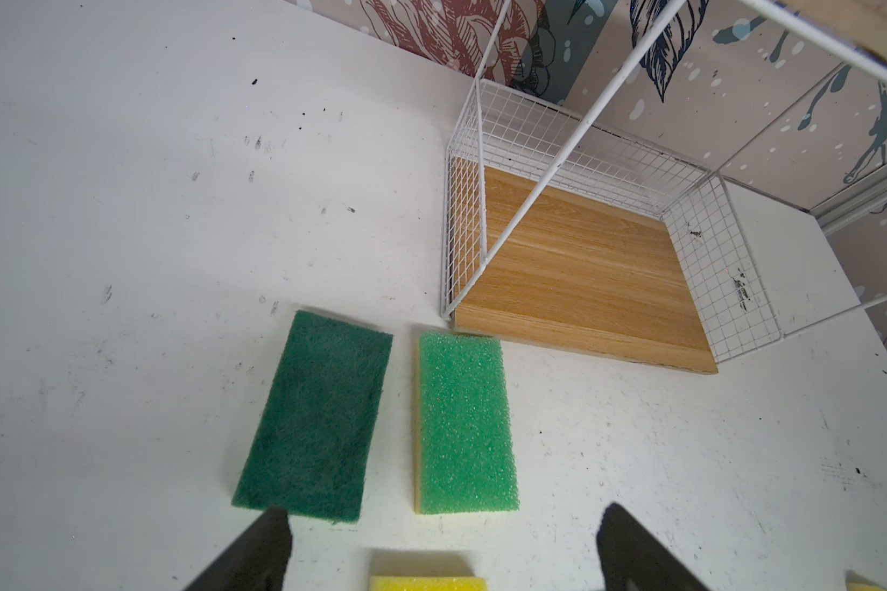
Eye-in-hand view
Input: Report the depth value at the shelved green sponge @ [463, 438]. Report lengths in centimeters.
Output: 24.9
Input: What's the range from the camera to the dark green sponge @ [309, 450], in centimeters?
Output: 21.4
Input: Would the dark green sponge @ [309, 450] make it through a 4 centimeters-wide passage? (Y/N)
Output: N
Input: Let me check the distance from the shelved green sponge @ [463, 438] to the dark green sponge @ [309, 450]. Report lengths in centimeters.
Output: 9.9
